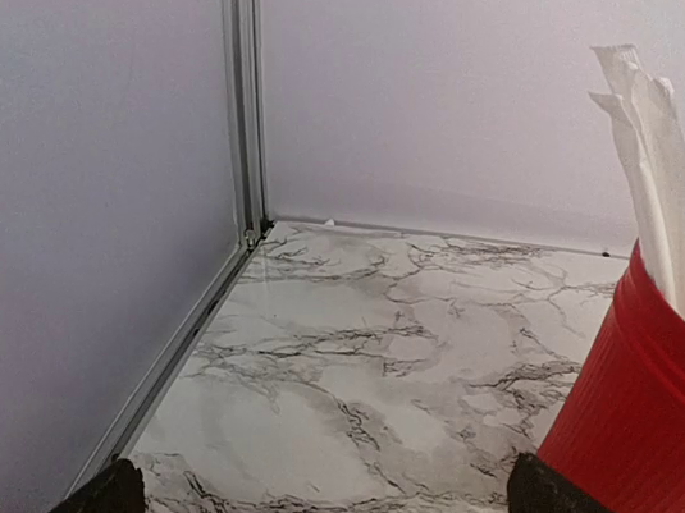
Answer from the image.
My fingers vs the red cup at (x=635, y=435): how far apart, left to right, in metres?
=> Right: 0.104 m
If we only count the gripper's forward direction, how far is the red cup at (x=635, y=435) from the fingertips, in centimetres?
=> 1.3 cm
